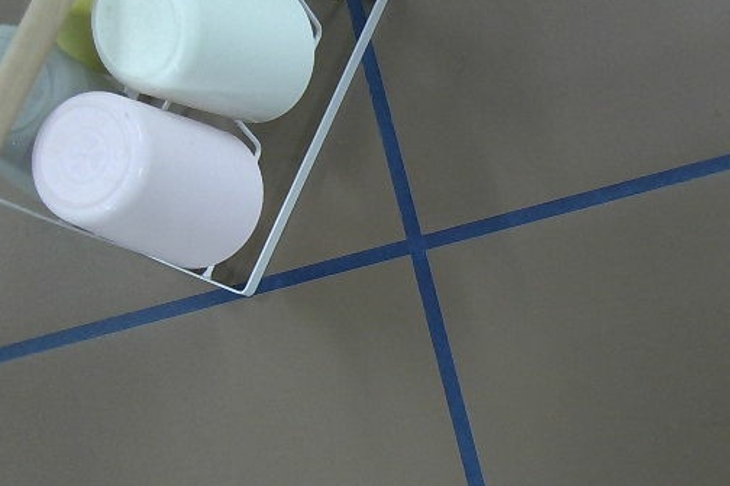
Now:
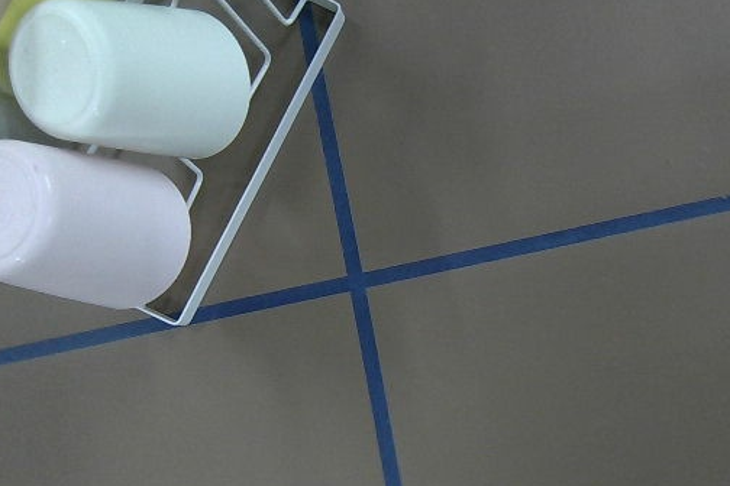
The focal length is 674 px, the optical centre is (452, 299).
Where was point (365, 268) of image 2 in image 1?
[424, 230]
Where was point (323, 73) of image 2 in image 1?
[373, 43]
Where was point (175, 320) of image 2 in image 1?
[241, 290]
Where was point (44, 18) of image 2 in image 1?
out of view
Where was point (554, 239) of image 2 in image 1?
[610, 192]
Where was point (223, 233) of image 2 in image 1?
[285, 200]
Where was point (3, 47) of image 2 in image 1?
[84, 9]
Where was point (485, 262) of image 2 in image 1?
[543, 218]
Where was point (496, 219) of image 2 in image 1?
[551, 175]
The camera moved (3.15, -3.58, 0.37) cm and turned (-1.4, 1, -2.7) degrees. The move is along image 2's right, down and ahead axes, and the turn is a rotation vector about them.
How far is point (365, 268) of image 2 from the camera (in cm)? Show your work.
Same point in image 1: (424, 230)
Lens distortion: small
Without the rotation = (424, 230) rotated by (1.4, -1, 2.7) degrees = (416, 212)
Parallax in y = 212 - 268 = -56 px
Pixels from centre = 212 - 299 = -87 px
Depth = (focal length * move down - pixels from centre * move ahead) / parallax = (674 * (-3.58) - (-87) * 0.37) / (-56) = (-2412.92 - (-32.19)) / (-56) = -2380.73 / (-56) = 42.5 cm
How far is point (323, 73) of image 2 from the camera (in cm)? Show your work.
Same point in image 1: (373, 43)
Lens distortion: small
Without the rotation = (373, 43) rotated by (1.4, -1, 2.7) degrees = (373, 20)
Parallax in y = 20 - 73 = -53 px
Pixels from centre = 20 - 299 = -279 px
Depth = (focal length * move down - pixels from centre * move ahead) / parallax = (674 * (-3.58) - (-279) * 0.37) / (-53) = (-2412.92 - (-103.23)) / (-53) = -2309.69 / (-53) = 43.6 cm
